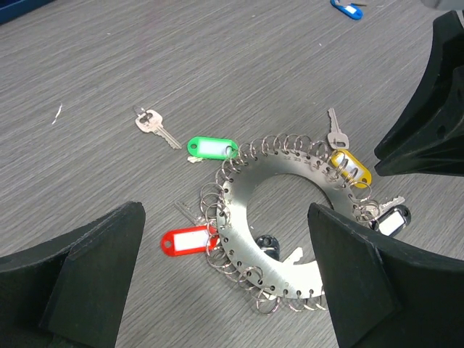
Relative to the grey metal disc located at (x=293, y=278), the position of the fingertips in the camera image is higher.
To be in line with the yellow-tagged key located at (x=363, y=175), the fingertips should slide 137 millimetres right.
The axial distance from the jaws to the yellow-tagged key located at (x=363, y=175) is 102 millimetres.
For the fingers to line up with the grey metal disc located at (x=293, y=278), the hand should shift 56 millimetres right.
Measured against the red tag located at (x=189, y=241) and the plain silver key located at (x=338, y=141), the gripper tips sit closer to the red tag.
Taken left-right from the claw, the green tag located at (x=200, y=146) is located 26 millimetres left.
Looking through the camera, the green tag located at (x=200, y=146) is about 271 millimetres away.
